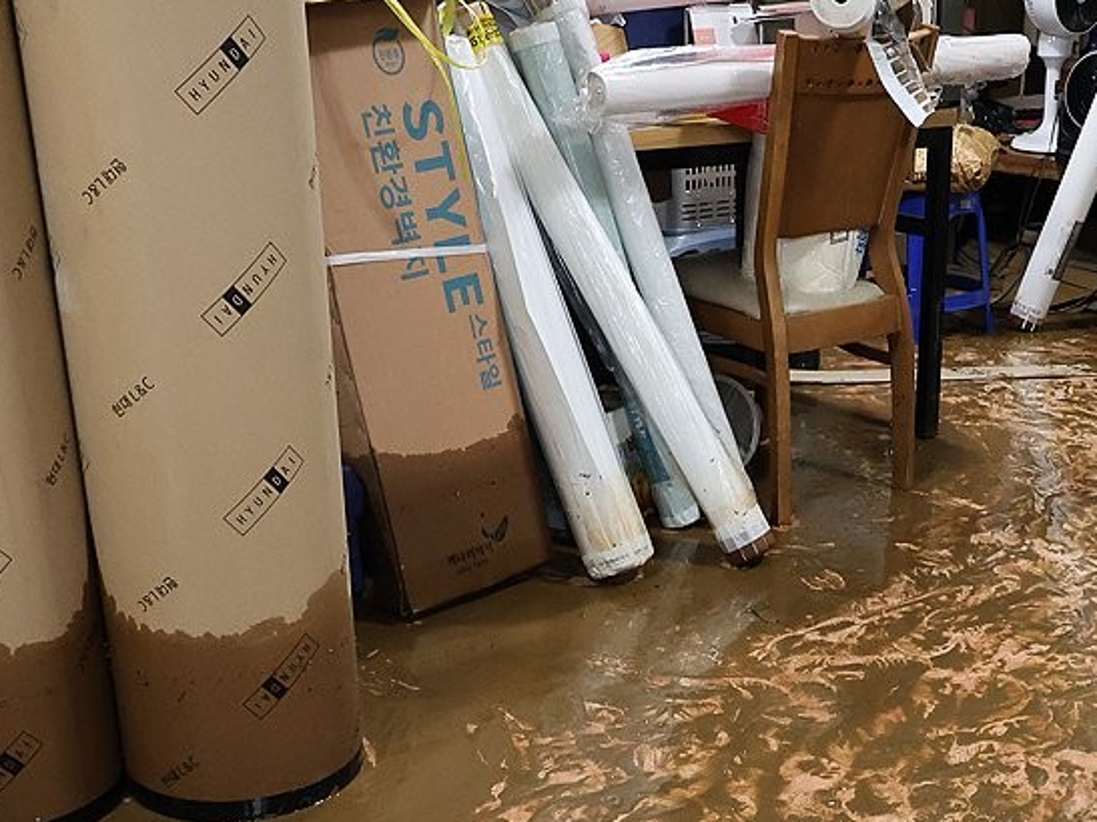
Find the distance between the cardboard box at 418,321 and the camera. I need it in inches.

The camera is 120.2 inches from the cardboard box at 418,321.

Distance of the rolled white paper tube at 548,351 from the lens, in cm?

It's about 319.5 centimeters away.

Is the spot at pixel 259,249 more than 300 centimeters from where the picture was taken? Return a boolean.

False

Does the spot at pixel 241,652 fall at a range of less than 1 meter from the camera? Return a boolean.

False

